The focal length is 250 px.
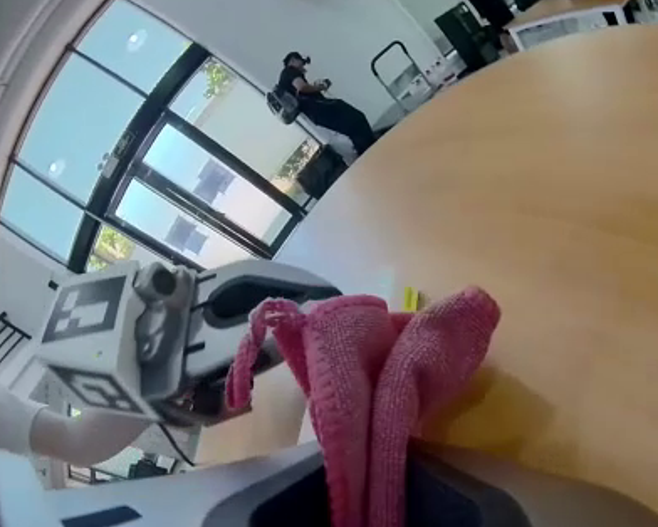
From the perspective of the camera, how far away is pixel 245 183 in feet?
11.22

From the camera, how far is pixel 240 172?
10.945 ft

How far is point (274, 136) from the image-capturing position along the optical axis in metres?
3.33

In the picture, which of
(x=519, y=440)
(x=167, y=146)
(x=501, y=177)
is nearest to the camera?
(x=519, y=440)

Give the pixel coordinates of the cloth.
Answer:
[370,375]

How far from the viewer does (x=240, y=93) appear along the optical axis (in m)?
3.06

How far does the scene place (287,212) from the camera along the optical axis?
12.033 ft

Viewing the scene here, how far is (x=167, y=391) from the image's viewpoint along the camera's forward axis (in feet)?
0.41

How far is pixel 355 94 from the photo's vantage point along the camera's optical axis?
3.17 m

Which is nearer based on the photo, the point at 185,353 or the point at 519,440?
the point at 519,440

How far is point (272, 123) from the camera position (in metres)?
3.27

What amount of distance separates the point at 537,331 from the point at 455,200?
0.12m

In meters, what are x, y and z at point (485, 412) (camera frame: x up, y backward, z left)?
(-0.061, -0.081, -0.065)

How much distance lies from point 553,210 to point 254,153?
3.71 m

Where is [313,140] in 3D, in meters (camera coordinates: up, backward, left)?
(1.695, -3.441, 0.249)

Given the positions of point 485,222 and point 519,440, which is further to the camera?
point 485,222

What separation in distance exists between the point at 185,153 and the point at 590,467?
12.940ft

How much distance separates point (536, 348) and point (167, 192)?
3.91 m
